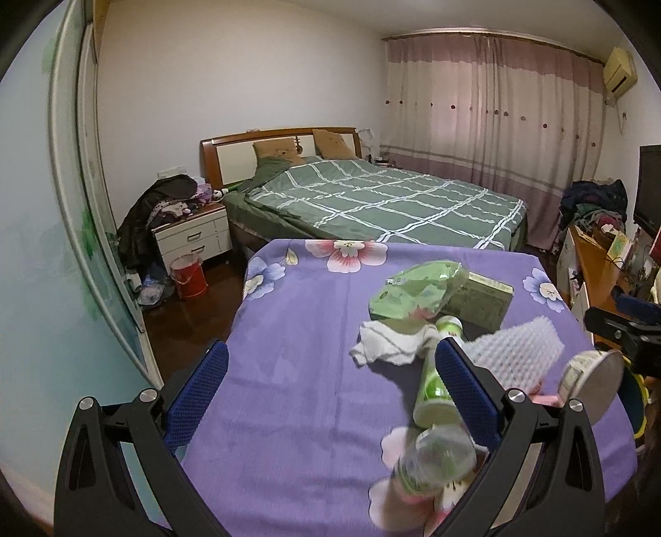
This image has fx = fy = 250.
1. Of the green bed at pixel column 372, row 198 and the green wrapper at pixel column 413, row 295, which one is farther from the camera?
green bed
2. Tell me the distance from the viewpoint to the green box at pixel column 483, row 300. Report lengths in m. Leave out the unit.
0.31
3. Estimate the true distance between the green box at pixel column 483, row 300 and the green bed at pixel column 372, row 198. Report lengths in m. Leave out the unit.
1.33
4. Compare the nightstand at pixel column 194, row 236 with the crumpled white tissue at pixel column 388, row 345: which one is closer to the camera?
crumpled white tissue
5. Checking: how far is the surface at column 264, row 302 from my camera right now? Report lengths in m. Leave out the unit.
0.40
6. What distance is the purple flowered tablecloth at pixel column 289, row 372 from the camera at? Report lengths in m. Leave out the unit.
0.29
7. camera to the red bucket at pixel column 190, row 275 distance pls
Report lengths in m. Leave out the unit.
1.52
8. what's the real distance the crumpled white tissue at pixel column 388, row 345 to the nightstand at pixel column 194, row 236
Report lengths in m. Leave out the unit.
1.74
